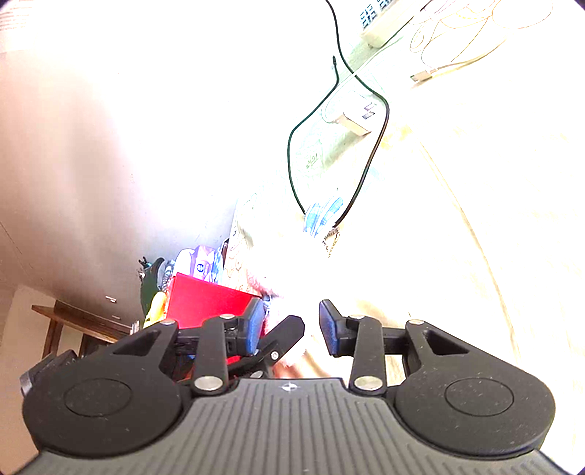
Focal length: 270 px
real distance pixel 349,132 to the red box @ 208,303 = 26.0 centimeters
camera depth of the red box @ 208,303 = 29.5 centimeters
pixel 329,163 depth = 33.0 centimeters
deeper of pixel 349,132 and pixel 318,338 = pixel 349,132
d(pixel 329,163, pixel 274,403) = 31.2 centimeters
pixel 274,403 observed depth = 5.0 centimeters
